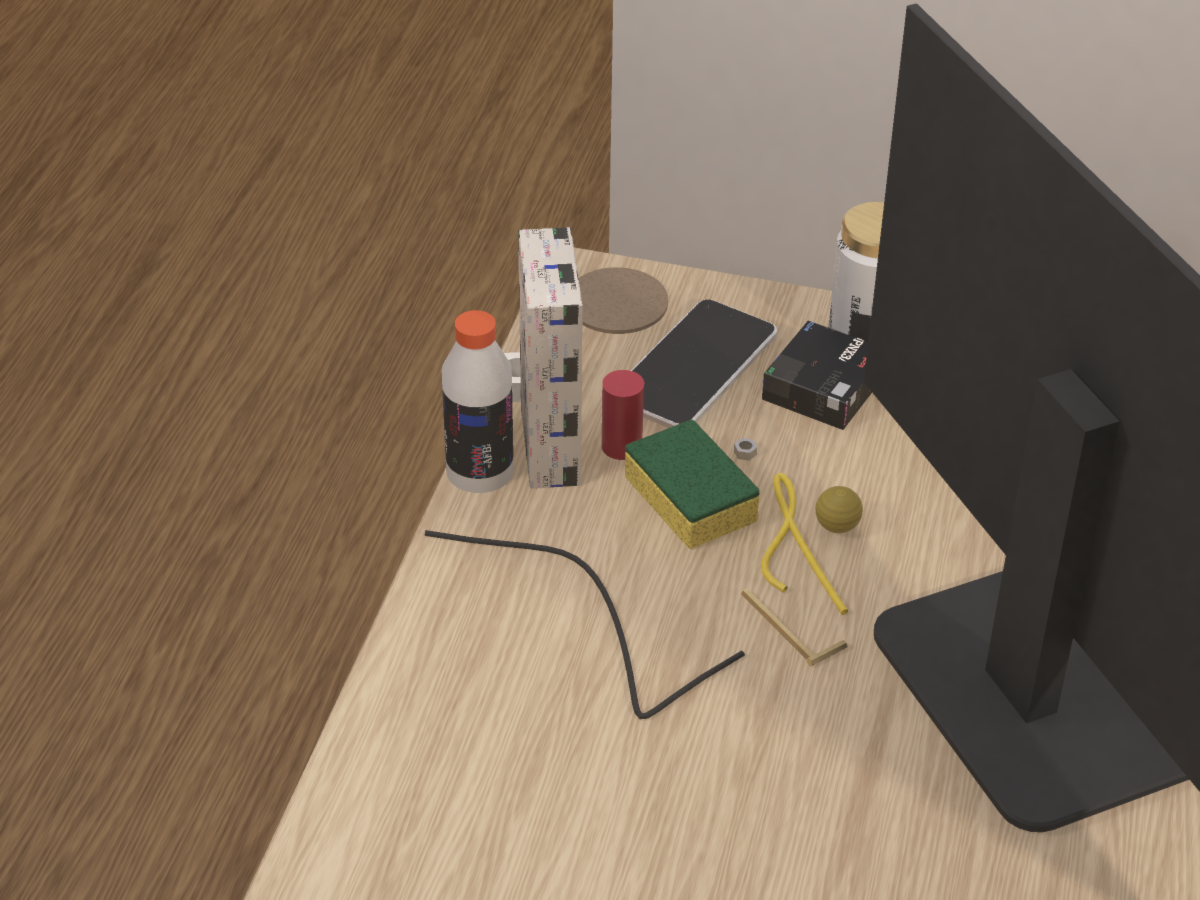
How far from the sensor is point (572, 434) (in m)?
1.752

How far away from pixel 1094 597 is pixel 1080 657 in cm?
14.0

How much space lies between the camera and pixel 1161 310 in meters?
1.352

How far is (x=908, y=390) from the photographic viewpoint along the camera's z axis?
5.542 feet

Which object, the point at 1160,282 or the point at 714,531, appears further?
the point at 714,531

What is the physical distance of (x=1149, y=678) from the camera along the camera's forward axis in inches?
58.22

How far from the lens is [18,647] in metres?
2.903

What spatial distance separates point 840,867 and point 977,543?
1.093 feet

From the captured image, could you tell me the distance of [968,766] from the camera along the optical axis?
1.574 metres

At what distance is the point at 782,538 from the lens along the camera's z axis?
5.714ft

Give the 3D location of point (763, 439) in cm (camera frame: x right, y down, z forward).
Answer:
(13.0, -0.8, 183.2)

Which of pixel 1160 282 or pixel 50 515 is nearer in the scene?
pixel 1160 282

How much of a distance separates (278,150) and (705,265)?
1.572m

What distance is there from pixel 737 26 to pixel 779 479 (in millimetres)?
534

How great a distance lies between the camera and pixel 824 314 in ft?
6.404

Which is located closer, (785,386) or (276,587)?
(785,386)

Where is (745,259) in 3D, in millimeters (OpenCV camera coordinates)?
(145, -190, 2299)
